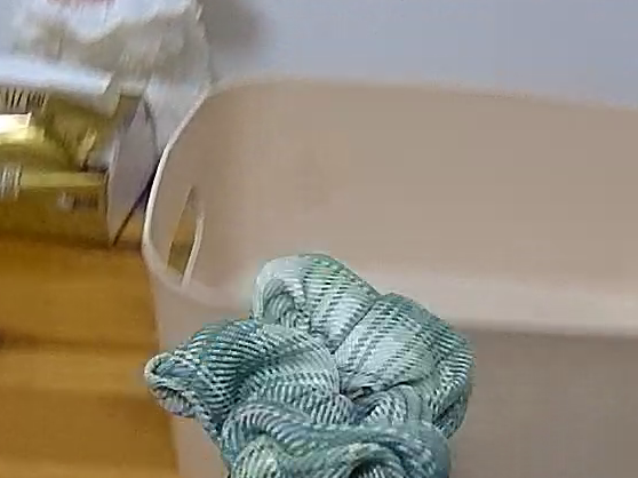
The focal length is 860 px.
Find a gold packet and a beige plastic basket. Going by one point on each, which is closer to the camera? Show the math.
Gold packet: pixel (2, 158), depth ≈ 48.7 cm
Beige plastic basket: pixel (619, 349), depth ≈ 26.0 cm
Compare the depths: 26.0 < 48.7
Answer: beige plastic basket
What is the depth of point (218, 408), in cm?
15.3
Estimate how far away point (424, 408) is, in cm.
15.2
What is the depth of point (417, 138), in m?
0.442
